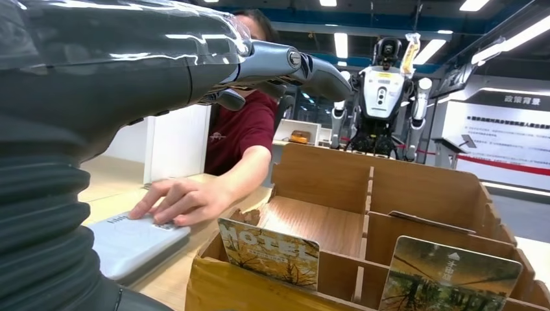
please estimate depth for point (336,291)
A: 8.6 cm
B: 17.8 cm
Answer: B
